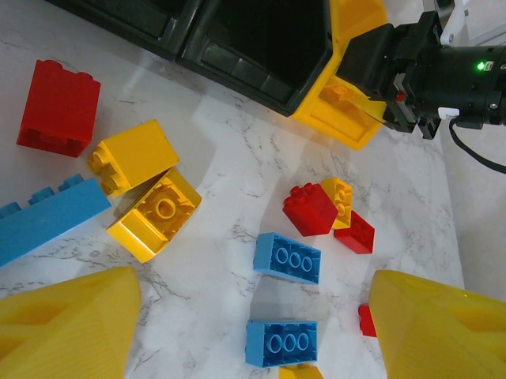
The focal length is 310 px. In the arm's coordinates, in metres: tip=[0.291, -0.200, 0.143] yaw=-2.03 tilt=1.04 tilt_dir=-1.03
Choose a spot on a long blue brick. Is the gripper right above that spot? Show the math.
Long blue brick: pixel (53, 213)
Going straight down, the gripper lands at: (112, 281)
Gap right in the image ≈ -0.042 m
Gap up in the image ≈ 0.031 m
Image right, in the arm's axes = (cos(yaw), sin(yaw)) = (cos(-2.03), sin(-2.03)) = (-0.443, -0.896)
Image up, in the arm's axes = (-sin(yaw), cos(yaw)) = (0.896, -0.443)
Move = gap right * image right + gap up * image up = -0.042 * (-0.443, -0.896) + 0.031 * (0.896, -0.443) = (0.046, 0.024) m
Goal = tip + move = (0.291, -0.200) + (0.046, 0.024) = (0.337, -0.176) m
Length of the move = sqrt(0.046^2 + 0.024^2) = 0.052 m
Lined up (within 0.02 m)? 0.052 >= 0.02, so no
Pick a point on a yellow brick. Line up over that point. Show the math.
Yellow brick: pixel (129, 158)
Going straight down, the gripper lands at: (112, 281)
Gap right in the image ≈ -0.010 m, after correcting for the viewing angle (in raw pixels, the point is right of the landing spot)
Gap up in the image ≈ 0.070 m
Image right, in the arm's axes = (cos(yaw), sin(yaw)) = (cos(-2.03), sin(-2.03)) = (-0.443, -0.896)
Image up, in the arm's axes = (-sin(yaw), cos(yaw)) = (0.896, -0.443)
Move = gap right * image right + gap up * image up = -0.010 * (-0.443, -0.896) + 0.070 * (0.896, -0.443) = (0.067, -0.022) m
Goal = tip + move = (0.291, -0.200) + (0.067, -0.022) = (0.358, -0.222) m
Length of the move = sqrt(0.067^2 + (-0.022)^2) = 0.071 m
Lined up before moving (within 0.02 m)? 0.071 >= 0.02, so no
